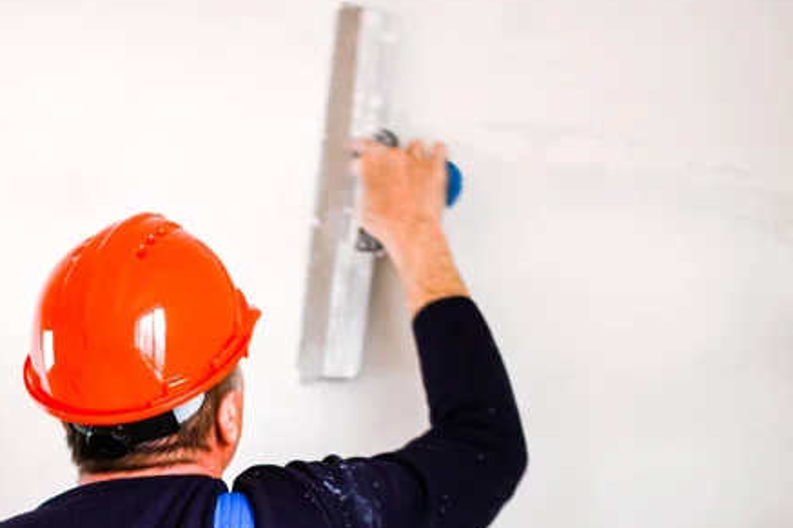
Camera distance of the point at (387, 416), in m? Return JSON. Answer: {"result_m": 1.69}
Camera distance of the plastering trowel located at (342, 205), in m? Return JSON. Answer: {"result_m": 1.61}
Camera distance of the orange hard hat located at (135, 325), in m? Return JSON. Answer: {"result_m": 1.23}
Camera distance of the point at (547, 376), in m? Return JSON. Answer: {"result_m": 1.67}
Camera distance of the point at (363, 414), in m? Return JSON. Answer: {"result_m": 1.69}
